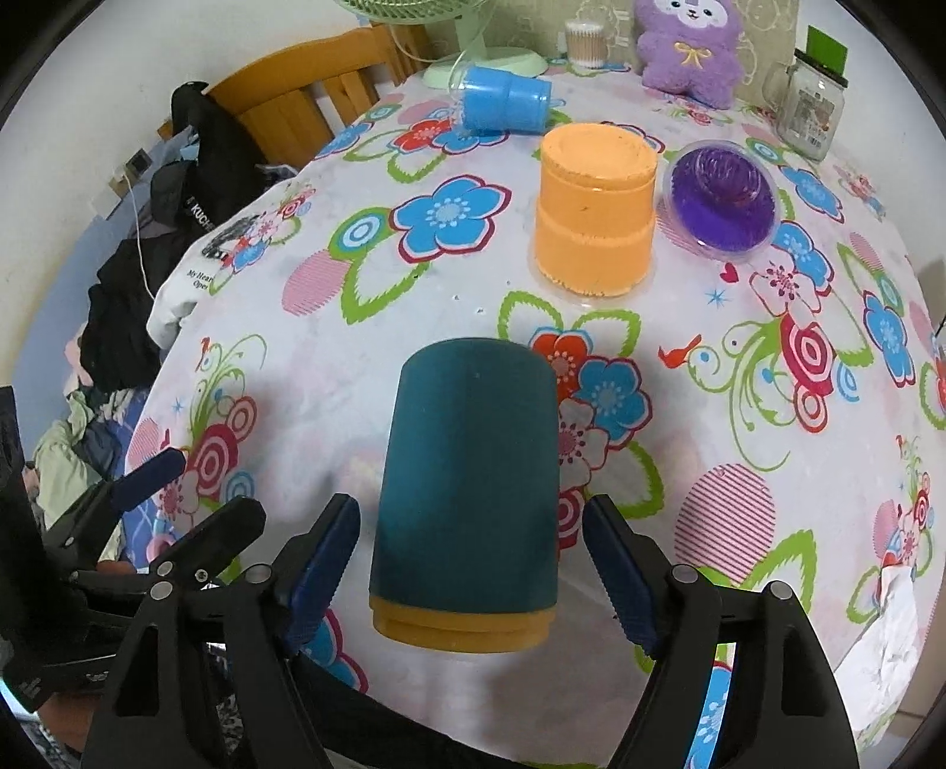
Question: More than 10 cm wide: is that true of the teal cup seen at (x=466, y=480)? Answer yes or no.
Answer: No.

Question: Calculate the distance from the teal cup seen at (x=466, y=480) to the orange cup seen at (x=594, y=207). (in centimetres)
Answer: 12.2 cm.

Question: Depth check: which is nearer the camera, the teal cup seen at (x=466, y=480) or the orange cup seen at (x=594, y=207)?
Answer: The teal cup.

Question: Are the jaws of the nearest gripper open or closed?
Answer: They are open.

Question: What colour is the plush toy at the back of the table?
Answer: The plush toy is purple, with a white face.

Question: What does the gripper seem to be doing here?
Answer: It seems to be lining up to pick up one of the cups on the table.

